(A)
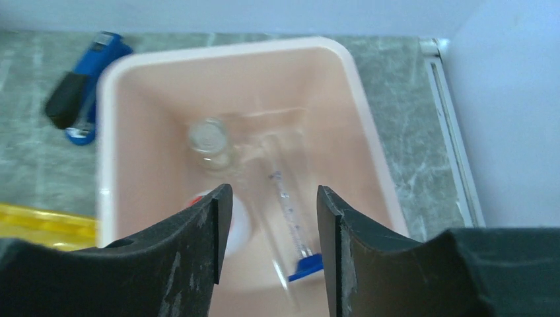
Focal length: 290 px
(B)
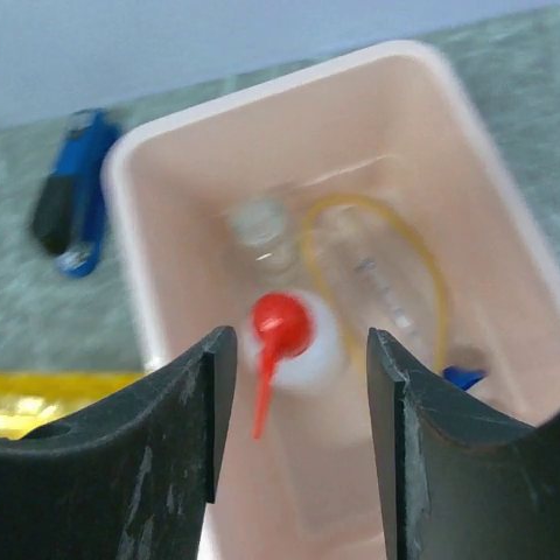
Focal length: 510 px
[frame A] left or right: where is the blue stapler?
Left.
